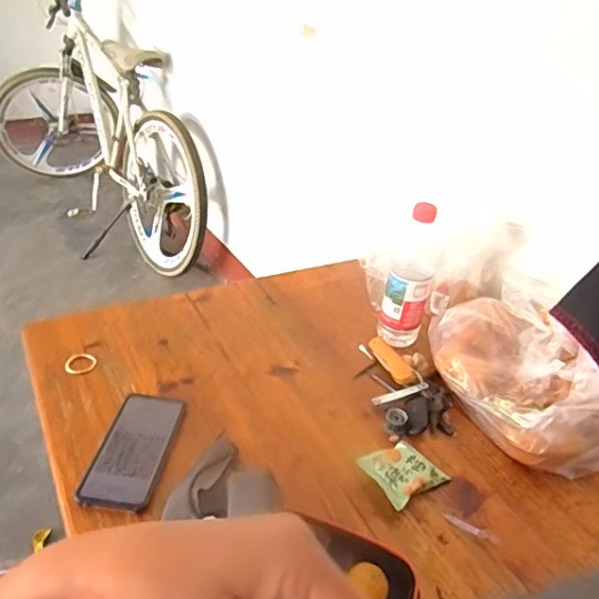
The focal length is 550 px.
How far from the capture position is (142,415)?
67.4 cm

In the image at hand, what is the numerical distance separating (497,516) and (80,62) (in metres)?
2.50

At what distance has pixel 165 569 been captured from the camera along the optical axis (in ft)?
0.70

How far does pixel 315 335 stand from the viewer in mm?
860

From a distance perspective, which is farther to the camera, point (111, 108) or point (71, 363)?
point (111, 108)

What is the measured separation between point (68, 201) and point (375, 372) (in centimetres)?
218.5

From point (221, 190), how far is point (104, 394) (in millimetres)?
1259

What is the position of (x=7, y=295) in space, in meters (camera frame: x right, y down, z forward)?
(-1.034, -0.015, 1.939)

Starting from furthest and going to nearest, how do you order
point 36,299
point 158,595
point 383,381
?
point 36,299 → point 383,381 → point 158,595

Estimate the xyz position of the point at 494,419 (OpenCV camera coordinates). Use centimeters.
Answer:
(24.3, 14.9, 68.3)

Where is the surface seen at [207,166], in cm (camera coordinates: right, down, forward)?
(-31.6, -45.5, 188.0)

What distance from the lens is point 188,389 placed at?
0.73 metres

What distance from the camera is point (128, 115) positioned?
84.67 inches

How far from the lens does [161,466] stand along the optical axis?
0.62 meters

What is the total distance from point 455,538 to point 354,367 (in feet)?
0.93

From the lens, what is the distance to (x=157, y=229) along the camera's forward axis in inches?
82.36

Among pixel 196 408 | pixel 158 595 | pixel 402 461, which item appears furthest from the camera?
pixel 196 408

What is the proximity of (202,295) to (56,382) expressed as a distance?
11.21 inches

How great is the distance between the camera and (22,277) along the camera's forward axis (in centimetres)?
205.0

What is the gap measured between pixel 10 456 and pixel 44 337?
72.0cm

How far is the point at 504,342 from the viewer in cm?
76.8

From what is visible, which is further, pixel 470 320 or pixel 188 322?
pixel 188 322
